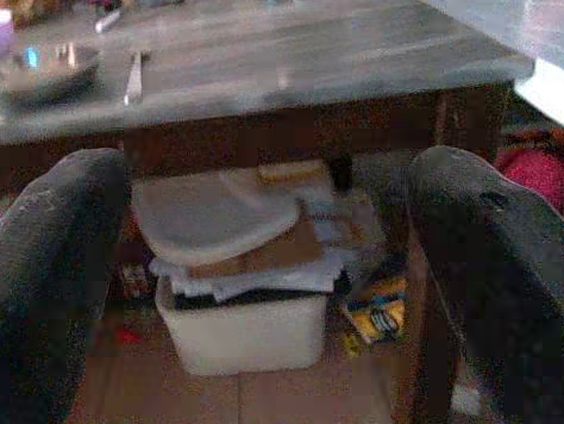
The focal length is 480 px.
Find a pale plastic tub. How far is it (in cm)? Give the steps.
Location: (279, 335)
Opposite edges: (167, 324), (323, 342)
Span in the image = sqrt((323 - 167)**2 + (342 - 324)**2) = 157 px
Actual span ~ 30.5 cm
Distance from the camera = focal length * actual span / span in the image = 480 * 30.5 / 157 = 93.2 cm
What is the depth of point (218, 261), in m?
0.891
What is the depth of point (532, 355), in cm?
6.2
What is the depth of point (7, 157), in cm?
44.5
